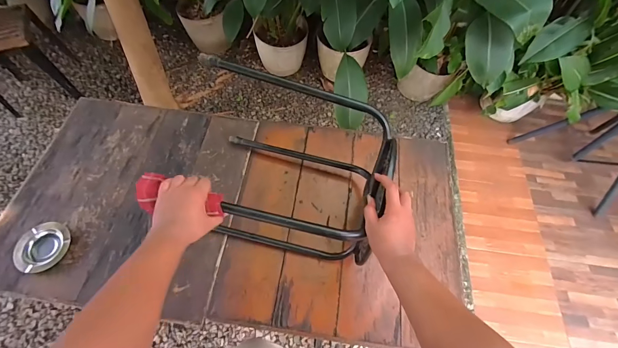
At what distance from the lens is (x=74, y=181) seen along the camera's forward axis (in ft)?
2.788

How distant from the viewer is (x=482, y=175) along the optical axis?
1717 mm

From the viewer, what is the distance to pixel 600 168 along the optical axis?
180.5cm

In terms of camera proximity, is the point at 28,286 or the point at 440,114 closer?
the point at 28,286

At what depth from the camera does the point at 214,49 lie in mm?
2110

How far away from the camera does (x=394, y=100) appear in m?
2.012

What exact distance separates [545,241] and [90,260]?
6.290 ft

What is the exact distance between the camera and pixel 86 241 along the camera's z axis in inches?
30.03

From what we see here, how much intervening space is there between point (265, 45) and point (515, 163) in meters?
1.668

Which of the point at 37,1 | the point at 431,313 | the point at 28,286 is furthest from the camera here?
the point at 37,1

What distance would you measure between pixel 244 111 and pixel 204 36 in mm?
655

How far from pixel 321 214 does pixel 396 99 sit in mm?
1441

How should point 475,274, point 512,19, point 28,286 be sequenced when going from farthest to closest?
point 475,274
point 512,19
point 28,286

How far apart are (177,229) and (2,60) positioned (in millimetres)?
2494

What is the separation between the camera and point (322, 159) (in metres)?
0.905

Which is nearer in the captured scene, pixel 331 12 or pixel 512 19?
pixel 512 19

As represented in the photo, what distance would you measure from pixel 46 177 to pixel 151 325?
77.1 centimetres

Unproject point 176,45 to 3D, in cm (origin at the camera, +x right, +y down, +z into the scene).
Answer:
(-94.3, -91.4, 218.5)

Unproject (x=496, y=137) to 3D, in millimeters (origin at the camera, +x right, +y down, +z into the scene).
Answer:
(1135, -222, 1853)

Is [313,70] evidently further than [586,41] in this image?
Yes

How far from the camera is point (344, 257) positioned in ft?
2.435

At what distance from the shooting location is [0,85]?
196.4 centimetres

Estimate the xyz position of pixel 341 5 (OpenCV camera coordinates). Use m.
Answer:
(0.131, -0.679, 1.234)
